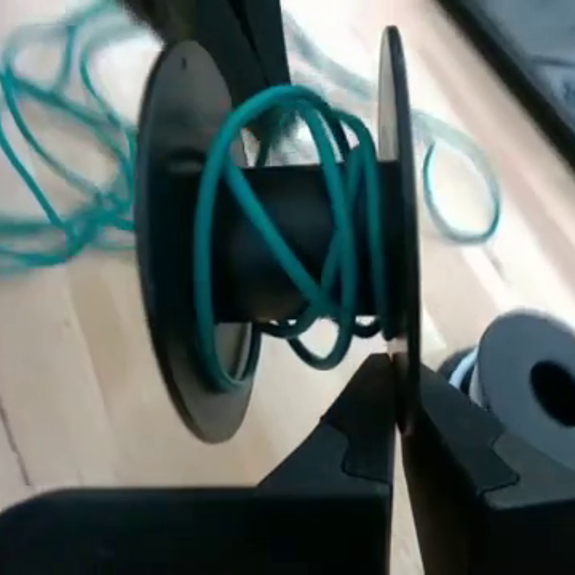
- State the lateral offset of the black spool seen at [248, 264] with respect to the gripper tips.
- Roughly 1.1 inches to the left for the black spool seen at [248, 264].
